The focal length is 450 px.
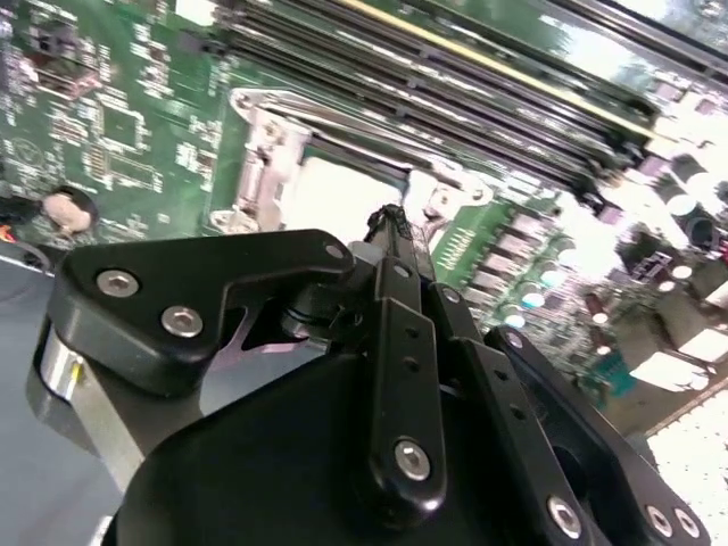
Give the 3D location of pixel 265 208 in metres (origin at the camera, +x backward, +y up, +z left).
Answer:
(-0.186, 0.025, 0.040)

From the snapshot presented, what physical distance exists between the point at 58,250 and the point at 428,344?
21.5cm

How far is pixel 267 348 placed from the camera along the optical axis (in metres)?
0.107

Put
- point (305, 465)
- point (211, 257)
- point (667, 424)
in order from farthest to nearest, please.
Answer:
point (667, 424), point (211, 257), point (305, 465)

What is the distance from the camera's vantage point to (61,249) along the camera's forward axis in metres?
0.225

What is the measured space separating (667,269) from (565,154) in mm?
67

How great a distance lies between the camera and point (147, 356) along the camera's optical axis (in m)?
0.066

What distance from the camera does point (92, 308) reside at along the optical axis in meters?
0.066

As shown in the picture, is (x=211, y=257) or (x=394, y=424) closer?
(x=394, y=424)

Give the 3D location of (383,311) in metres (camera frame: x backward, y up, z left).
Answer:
(-0.095, -0.009, -0.004)

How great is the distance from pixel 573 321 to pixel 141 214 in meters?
0.207

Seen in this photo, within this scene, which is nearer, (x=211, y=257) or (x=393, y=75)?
(x=211, y=257)

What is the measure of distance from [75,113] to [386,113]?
12.3 centimetres

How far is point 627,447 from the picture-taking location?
9.4 centimetres

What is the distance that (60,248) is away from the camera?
0.225m

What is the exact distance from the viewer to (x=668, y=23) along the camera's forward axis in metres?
0.133

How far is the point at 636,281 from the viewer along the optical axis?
18.1 cm

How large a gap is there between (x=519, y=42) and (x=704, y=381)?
15.6 cm

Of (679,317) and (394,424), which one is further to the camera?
(679,317)

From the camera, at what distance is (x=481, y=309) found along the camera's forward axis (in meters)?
0.214

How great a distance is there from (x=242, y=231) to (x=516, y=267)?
0.121m

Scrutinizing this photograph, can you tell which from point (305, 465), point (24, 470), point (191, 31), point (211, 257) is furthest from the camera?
point (24, 470)

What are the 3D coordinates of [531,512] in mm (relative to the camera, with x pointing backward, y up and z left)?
(-64, -35, -24)
